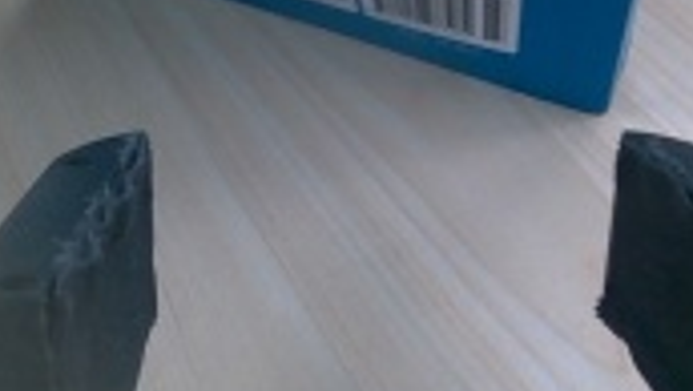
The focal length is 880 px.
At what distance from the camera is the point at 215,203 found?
206 millimetres

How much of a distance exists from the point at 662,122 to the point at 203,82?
119 mm

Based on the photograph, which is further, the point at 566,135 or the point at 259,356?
the point at 566,135

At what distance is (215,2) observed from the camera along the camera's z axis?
25.6 centimetres

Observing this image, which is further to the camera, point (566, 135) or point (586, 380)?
point (566, 135)

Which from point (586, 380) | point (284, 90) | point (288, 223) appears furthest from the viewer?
point (284, 90)

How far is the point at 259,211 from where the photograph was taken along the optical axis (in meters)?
0.204

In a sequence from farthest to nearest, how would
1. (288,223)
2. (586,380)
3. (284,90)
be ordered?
(284,90) → (288,223) → (586,380)

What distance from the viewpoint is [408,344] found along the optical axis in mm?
181

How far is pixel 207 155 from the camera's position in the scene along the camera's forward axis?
21.6cm

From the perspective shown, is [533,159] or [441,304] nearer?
[441,304]

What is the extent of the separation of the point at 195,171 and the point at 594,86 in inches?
3.91

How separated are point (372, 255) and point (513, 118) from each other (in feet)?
0.184

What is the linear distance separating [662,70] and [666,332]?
6.05 inches

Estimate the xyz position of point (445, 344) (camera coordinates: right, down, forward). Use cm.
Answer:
(2.0, 3.0, 18.1)

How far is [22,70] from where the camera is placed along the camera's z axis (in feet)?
0.780

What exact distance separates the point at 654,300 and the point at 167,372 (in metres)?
0.108

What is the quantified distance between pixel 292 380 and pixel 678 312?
97mm

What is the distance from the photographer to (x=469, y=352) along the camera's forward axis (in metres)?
0.180

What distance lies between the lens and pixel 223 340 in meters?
0.182

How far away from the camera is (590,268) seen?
0.636 feet

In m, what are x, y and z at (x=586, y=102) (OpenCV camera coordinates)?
(0.060, -0.023, 0.221)

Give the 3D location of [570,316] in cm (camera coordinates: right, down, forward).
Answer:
(4.6, 2.5, 18.6)
